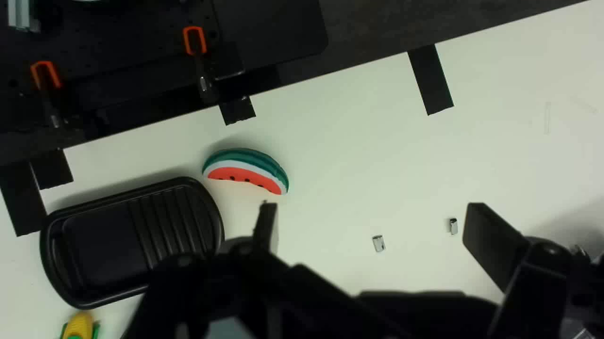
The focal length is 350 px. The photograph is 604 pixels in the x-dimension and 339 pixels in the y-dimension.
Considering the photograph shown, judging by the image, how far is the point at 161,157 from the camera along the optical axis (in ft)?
1.716

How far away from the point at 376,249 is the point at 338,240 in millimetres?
66

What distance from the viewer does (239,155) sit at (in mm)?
489

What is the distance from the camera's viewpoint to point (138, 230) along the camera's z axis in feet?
1.725

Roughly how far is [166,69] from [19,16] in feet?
0.593

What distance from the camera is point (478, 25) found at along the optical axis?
125.4 centimetres

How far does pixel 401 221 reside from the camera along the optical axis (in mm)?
572

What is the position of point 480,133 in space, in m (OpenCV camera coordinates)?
(0.292, -0.060, 0.572)

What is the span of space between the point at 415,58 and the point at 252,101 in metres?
0.267

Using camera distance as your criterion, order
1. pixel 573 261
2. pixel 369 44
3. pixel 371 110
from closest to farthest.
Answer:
1. pixel 573 261
2. pixel 371 110
3. pixel 369 44

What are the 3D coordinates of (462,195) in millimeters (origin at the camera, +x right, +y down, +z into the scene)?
(266, 43, 578)

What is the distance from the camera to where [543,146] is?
1.929 feet

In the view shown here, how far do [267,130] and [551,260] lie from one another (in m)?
0.455

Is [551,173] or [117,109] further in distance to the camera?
[551,173]

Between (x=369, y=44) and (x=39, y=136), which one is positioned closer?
(x=39, y=136)

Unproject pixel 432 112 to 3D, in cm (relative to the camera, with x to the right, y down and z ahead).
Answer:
(20.9, -9.4, 56.0)

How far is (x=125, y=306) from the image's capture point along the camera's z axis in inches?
21.19

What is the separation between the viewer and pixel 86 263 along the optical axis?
1.708 feet

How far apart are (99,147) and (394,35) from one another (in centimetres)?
104.8

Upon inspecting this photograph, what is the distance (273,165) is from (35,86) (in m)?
0.338

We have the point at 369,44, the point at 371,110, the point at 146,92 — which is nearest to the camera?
the point at 146,92

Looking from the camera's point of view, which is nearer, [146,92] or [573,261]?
[573,261]

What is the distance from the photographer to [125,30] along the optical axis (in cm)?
47.8
